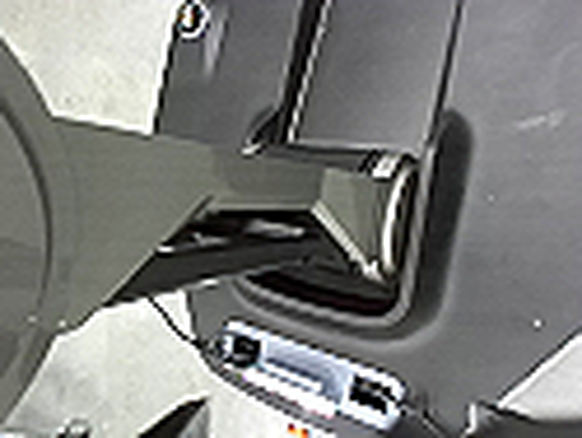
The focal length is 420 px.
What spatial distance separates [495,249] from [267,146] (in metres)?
0.247

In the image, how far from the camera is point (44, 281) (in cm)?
11.4

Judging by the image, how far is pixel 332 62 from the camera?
0.538 m

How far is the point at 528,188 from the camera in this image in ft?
1.234

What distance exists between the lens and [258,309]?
51.2 centimetres

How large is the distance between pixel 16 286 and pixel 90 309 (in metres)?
0.046

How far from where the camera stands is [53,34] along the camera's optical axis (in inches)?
47.20

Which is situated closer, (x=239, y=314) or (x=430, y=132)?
(x=430, y=132)

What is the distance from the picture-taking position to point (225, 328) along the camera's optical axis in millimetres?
536

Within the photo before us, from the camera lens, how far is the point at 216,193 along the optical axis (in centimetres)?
20.6

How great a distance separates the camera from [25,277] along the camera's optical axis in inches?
4.28

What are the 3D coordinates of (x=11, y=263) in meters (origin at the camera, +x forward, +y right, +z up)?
(0.105, -0.071, -0.011)

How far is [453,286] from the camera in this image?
393mm

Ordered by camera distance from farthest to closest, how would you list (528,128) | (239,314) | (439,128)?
1. (239,314)
2. (439,128)
3. (528,128)

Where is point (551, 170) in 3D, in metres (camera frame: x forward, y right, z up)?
(0.371, 0.227, 0.043)

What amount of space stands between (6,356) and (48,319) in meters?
0.014

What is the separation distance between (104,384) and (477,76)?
3.808ft

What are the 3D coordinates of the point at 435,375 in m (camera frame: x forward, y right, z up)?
(0.399, 0.136, -0.147)

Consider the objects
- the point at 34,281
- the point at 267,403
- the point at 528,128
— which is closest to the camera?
the point at 34,281

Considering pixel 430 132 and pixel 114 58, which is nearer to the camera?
pixel 430 132

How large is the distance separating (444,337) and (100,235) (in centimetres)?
33.9

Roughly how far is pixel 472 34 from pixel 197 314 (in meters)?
0.459

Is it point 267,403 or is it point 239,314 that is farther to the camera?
point 239,314
